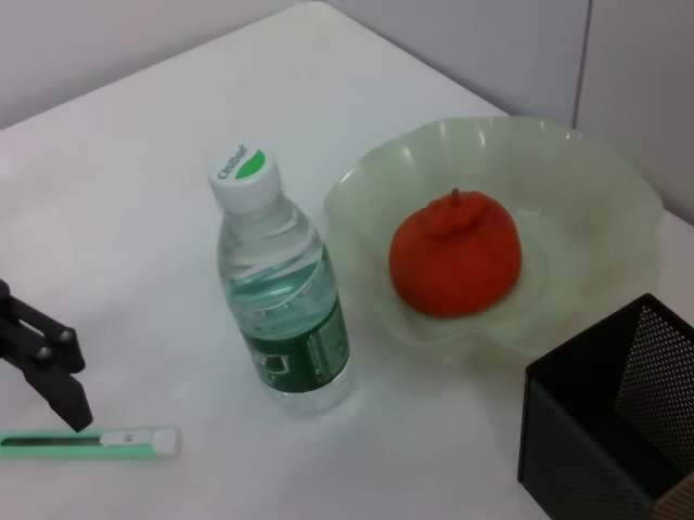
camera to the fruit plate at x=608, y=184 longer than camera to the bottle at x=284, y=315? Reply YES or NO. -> YES
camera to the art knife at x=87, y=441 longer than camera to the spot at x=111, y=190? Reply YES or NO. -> NO
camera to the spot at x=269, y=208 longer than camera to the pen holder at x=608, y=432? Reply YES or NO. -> NO
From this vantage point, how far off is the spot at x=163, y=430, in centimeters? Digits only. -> 40.6
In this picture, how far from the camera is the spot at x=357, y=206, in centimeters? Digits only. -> 48.5
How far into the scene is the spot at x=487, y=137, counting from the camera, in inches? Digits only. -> 19.9
